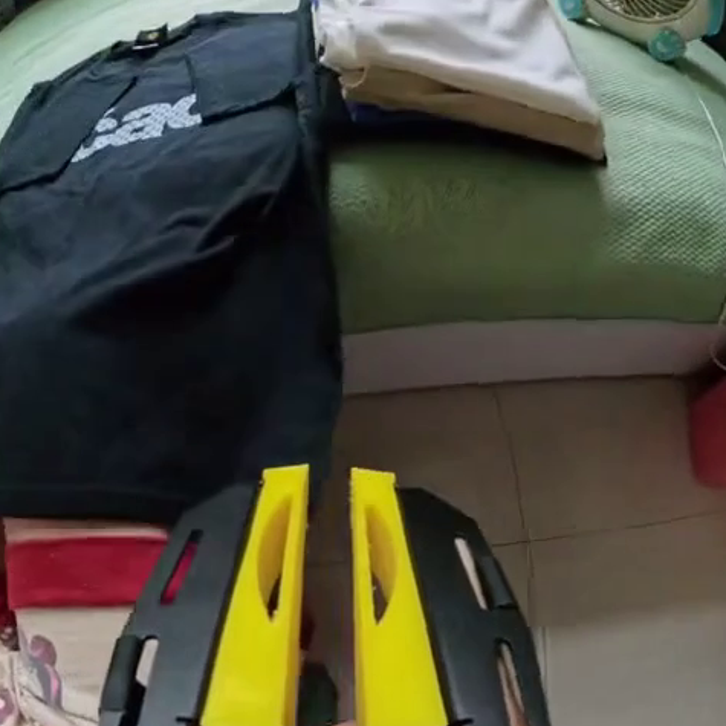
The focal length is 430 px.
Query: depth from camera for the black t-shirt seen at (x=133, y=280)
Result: 35.1 centimetres
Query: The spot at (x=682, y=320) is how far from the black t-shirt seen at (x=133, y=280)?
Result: 62.1 centimetres
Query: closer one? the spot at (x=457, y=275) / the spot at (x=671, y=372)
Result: the spot at (x=457, y=275)
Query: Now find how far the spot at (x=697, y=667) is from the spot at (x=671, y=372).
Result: 63.6 centimetres
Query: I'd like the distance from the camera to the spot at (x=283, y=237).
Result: 39.3 centimetres
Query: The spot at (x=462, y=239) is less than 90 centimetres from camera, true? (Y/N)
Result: Y
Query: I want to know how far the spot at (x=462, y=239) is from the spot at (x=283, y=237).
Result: 16.7 centimetres
